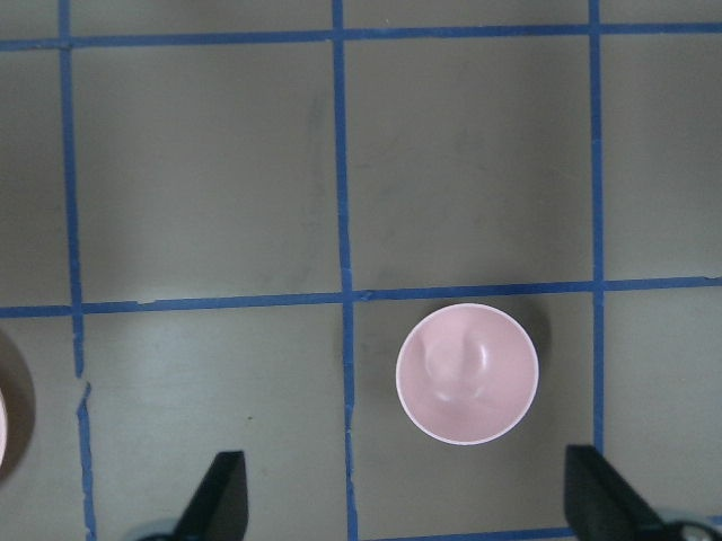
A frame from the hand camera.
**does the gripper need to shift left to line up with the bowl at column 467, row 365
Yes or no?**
No

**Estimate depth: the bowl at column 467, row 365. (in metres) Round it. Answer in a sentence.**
The range from the camera to the bowl at column 467, row 365 is 0.49 metres.

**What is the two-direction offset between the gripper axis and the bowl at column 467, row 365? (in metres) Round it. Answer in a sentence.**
In the gripper's frame, pointing the fingers straight at the bowl at column 467, row 365 calls for a shift of 0.08 metres to the right and 0.06 metres down.

